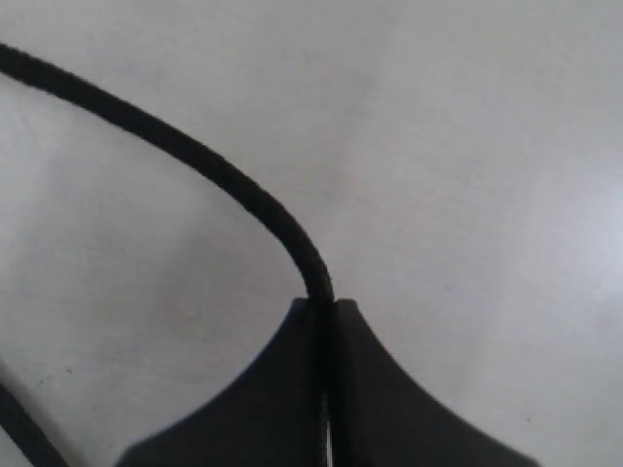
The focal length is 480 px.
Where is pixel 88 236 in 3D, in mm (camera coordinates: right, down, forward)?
(-66, 7, 144)

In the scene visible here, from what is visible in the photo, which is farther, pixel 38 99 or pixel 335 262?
pixel 335 262

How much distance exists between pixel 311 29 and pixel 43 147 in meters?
0.09

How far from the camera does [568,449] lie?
230 mm

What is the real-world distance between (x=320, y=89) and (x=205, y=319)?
0.09 m

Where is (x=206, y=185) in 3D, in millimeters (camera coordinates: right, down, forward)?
(-34, -10, 156)

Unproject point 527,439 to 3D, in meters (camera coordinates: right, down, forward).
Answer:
(0.098, 0.101, 0.219)

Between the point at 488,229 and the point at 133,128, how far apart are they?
0.469 feet

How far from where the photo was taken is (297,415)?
0.07 metres

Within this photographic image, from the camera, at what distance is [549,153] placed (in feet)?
0.69

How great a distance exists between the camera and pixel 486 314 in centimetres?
20.4

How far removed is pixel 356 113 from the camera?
17.5 centimetres

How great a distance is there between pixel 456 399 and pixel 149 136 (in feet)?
0.52

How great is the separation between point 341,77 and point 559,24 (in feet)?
0.36

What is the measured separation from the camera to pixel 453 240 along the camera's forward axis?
195 millimetres

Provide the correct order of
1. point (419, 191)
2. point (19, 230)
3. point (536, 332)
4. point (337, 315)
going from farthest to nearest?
1. point (536, 332)
2. point (419, 191)
3. point (19, 230)
4. point (337, 315)

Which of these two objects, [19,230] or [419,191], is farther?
[419,191]

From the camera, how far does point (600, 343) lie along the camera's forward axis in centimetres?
23.3

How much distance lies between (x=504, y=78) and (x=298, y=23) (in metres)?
0.09

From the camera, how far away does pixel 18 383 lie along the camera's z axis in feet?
0.46

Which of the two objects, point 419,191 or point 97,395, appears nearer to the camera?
point 97,395

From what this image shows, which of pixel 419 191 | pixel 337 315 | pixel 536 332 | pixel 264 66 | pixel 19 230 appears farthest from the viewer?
pixel 536 332

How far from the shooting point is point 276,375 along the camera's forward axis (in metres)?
0.08
